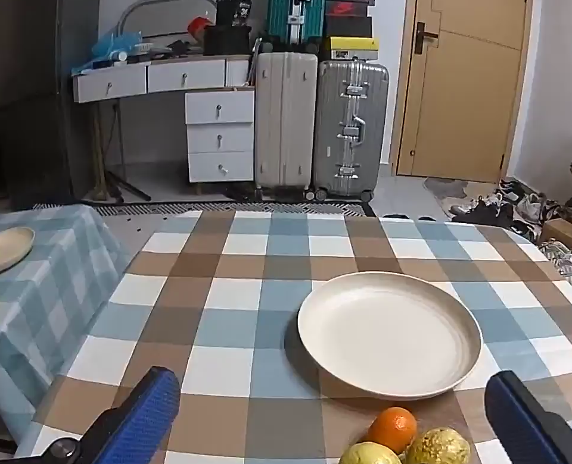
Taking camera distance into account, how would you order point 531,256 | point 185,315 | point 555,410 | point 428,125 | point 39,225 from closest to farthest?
point 555,410 < point 185,315 < point 531,256 < point 39,225 < point 428,125

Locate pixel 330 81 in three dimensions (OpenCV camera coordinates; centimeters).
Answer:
(20.0, -74.4, 169.4)

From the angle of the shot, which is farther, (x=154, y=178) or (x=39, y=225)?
(x=154, y=178)

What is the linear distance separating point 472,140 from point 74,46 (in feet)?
8.733

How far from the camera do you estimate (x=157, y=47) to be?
1.787 meters

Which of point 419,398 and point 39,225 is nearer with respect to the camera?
point 419,398

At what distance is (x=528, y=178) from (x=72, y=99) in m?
3.017

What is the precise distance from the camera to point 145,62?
1608 mm

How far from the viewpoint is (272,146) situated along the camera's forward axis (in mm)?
1840

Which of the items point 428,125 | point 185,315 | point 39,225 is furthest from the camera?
point 428,125

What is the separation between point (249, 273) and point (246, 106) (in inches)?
56.29

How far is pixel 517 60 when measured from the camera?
6.709 feet

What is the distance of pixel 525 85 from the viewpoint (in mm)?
2111

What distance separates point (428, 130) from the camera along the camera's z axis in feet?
7.611

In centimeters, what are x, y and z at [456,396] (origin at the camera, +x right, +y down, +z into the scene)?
(16.2, 15.9, 30.1)

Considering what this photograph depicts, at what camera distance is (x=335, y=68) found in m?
1.666

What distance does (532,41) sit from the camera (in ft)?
6.400

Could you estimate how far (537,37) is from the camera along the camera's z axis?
1928 millimetres

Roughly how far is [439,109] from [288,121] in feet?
3.784

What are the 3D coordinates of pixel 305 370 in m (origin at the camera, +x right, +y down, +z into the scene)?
(0.017, 0.136, 0.343)

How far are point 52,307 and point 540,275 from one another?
3.141ft

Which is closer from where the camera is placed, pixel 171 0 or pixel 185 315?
pixel 185 315

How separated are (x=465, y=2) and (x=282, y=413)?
102.77 inches
